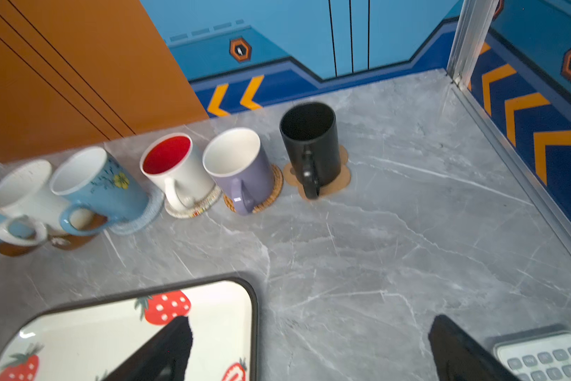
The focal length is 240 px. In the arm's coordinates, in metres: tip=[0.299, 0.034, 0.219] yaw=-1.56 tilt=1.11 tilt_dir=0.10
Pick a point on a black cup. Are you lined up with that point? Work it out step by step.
Black cup: pixel (313, 141)
Spot straight below the gripper: (346, 359)
Gap right in the image ≈ -0.015 m
Gap up in the image ≈ 0.217 m
Image right, in the arm's axes = (cos(yaw), sin(yaw)) = (cos(-1.56), sin(-1.56)) = (0.011, -1.000)
Image up, in the arm's axes = (-sin(yaw), cos(yaw)) = (1.000, 0.011)
Move = gap right * image right + gap up * image up = -0.015 * (0.011, -1.000) + 0.217 * (1.000, 0.011) = (0.217, 0.017) m
Target = tip + move = (0.299, 0.034) + (0.217, 0.017) = (0.516, 0.051) m
Distance to move = sqrt(0.217^2 + 0.017^2) = 0.218 m
Lined up (within 0.02 m)? 0.218 >= 0.02, so no
